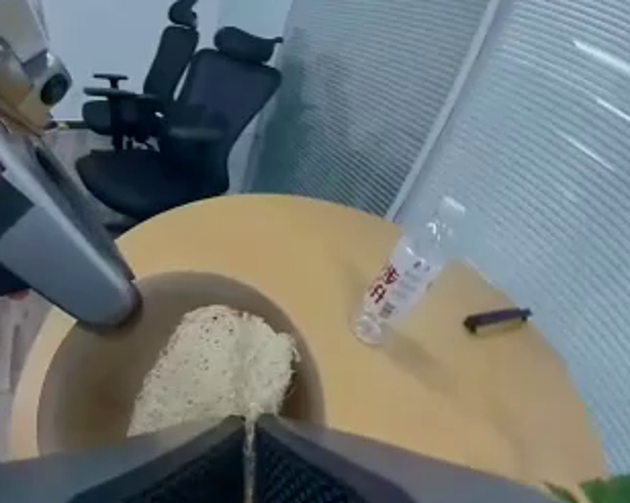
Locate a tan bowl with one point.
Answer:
[84,373]

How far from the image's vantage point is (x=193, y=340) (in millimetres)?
126

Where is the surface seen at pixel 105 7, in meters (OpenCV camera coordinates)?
(-1.383, -1.768, 1.539)

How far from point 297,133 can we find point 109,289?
4.858 feet

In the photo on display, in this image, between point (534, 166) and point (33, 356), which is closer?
point (33, 356)

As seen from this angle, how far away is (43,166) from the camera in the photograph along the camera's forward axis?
0.351 ft

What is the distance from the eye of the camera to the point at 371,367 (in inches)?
16.36

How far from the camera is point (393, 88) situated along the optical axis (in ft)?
3.372

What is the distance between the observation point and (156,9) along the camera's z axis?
1710 mm

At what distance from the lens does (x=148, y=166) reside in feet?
3.957

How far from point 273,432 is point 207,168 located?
1222 mm

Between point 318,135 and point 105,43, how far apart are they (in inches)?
71.99

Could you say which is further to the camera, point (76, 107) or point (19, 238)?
point (76, 107)

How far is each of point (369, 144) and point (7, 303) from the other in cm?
161.9

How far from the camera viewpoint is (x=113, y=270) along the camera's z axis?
0.334ft

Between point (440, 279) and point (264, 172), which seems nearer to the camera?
point (440, 279)

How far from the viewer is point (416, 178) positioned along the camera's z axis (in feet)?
3.174

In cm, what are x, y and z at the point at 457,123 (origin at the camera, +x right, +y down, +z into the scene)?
(42.3, -37.1, 86.2)
